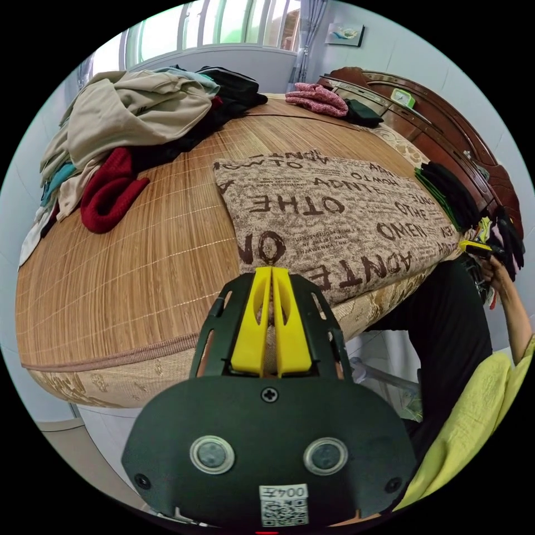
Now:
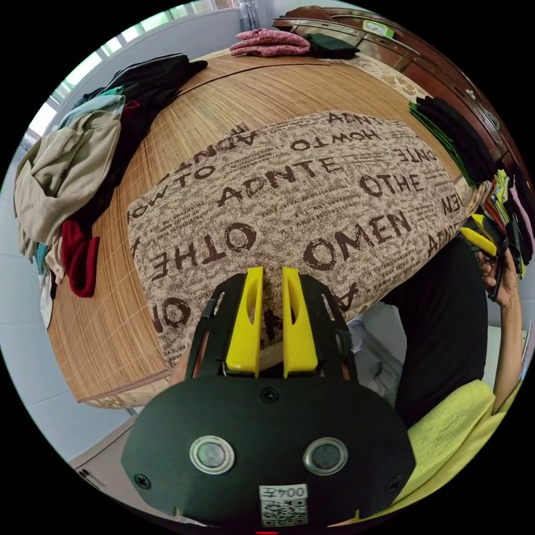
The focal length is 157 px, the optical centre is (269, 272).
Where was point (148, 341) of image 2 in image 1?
[189, 287]
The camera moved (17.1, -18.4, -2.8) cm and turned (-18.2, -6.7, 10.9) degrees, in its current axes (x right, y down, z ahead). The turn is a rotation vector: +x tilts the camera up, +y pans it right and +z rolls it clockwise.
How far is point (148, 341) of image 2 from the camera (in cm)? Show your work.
Match in image 1: (189, 287)
Lens distortion: too large to triangulate
Estimated depth ≈ 27.1 cm
